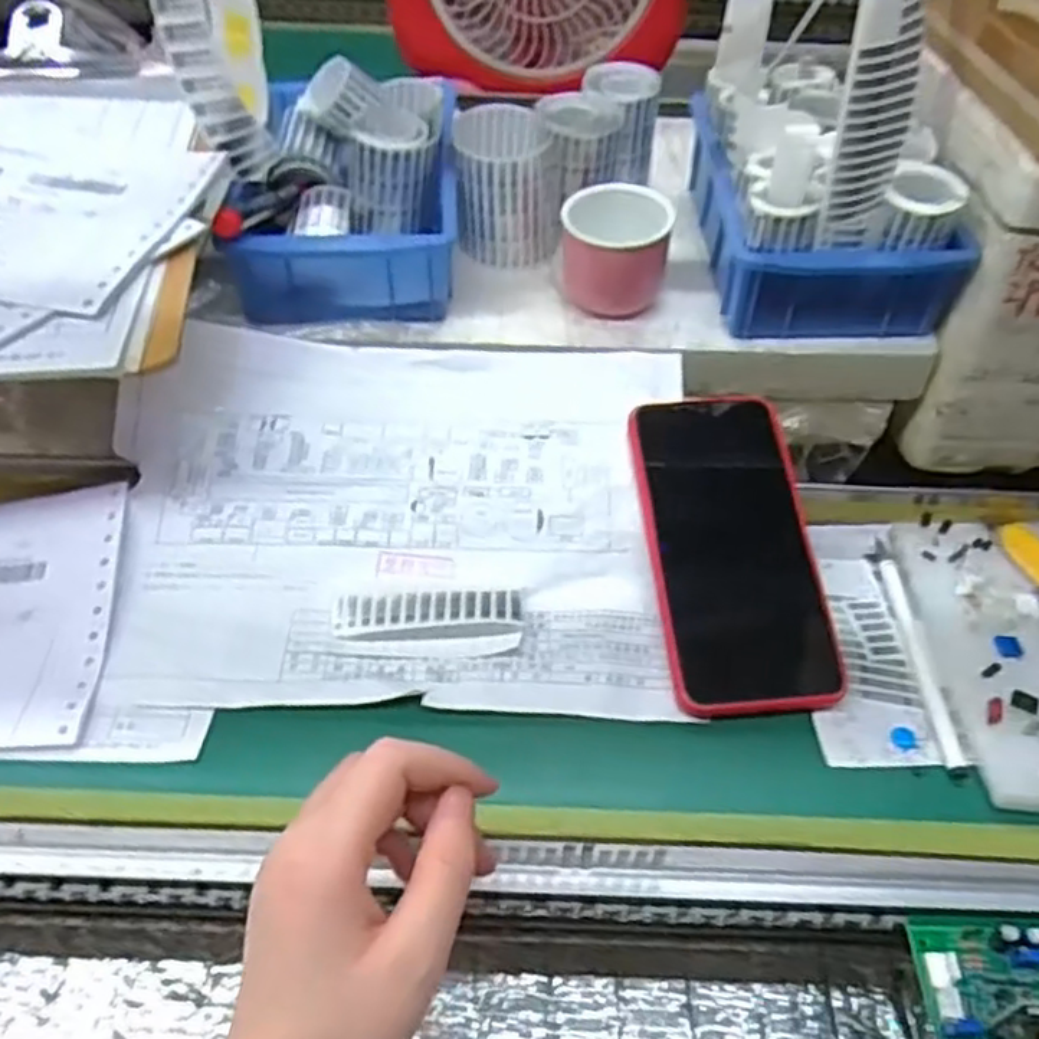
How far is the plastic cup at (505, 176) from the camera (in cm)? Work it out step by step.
Edge pixels: (501, 103), (514, 269)
Real size across the view ≈ 10.3 cm
Size in pixels = √((514 − 501)² + (269 − 103)²) = 167 px
Focal length ≈ 910 px
Depth = focal length × real size ÷ size in pixels = 910 × 10.3 ÷ 167 = 56.1 cm
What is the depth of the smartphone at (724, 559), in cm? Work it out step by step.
Edge pixels: (708, 398), (765, 715)
Real size across the view ≈ 15.3 cm
Size in pixels = √((765 − 708)² + (715 − 398)²) = 322 px
Depth = focal length × real size ÷ size in pixels = 910 × 15.3 ÷ 322 = 43.2 cm
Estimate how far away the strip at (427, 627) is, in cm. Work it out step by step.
Edge pixels: (331, 622), (524, 622)
Real size across the view ≈ 8.9 cm
Size in pixels = 524 − 331 = 193 px
Depth = focal length × real size ÷ size in pixels = 910 × 8.9 ÷ 193 = 42.0 cm
